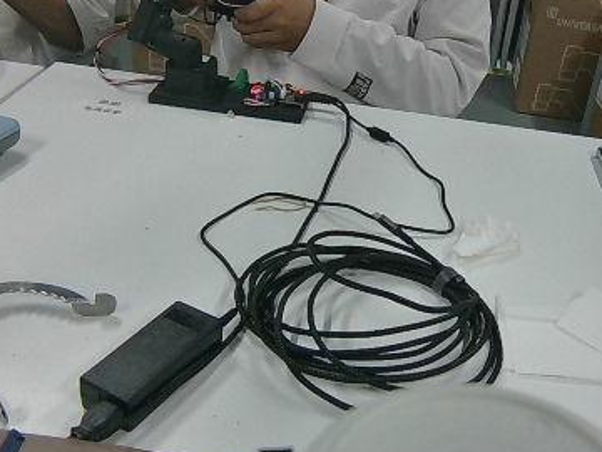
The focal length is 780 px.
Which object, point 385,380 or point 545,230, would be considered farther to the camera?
point 545,230

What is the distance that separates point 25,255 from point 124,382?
0.730 feet

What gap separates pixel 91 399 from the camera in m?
0.560

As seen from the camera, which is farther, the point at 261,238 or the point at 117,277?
the point at 261,238

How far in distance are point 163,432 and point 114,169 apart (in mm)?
379

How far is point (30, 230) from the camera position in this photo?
75.6 cm

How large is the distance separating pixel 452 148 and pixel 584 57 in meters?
1.988

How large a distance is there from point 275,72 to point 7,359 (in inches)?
27.19

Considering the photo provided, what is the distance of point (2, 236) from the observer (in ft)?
2.447

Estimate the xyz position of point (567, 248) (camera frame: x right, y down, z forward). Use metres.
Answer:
(0.275, 0.024, 0.782)

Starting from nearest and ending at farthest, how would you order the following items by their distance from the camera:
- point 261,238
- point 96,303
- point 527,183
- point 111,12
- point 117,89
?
point 96,303
point 261,238
point 527,183
point 117,89
point 111,12

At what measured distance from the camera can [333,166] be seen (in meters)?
0.898

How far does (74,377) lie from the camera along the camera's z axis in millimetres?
600

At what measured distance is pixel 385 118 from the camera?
1020mm

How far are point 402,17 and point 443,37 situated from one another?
7.5 centimetres

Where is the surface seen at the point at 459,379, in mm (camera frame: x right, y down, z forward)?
(125, 121, 610)

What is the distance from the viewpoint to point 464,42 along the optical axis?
1226 mm

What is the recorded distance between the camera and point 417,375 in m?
0.602

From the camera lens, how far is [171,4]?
3.367 ft

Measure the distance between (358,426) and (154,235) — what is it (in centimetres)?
65.0

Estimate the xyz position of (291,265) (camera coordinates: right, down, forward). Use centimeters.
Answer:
(-0.8, 3.6, 71.7)

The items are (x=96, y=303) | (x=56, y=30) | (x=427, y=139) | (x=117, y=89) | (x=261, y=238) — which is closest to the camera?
(x=96, y=303)

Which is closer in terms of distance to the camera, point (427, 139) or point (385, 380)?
point (385, 380)
